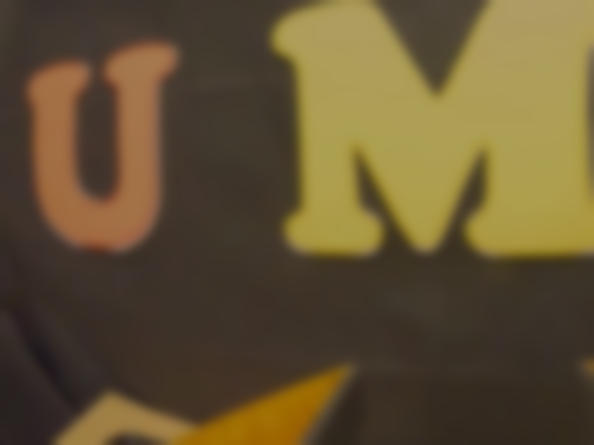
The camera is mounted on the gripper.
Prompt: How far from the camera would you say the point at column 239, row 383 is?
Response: 583 mm.

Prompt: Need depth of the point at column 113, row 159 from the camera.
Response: 550 mm.

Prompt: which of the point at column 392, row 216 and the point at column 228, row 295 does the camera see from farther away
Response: The point at column 228, row 295.

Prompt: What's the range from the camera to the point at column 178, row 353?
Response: 605 mm.

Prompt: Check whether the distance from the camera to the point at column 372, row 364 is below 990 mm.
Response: Yes.

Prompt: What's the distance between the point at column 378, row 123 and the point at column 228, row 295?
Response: 296 mm.

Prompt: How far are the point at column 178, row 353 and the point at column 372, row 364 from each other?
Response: 291 mm.

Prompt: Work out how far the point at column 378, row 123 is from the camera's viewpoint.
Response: 408 mm.

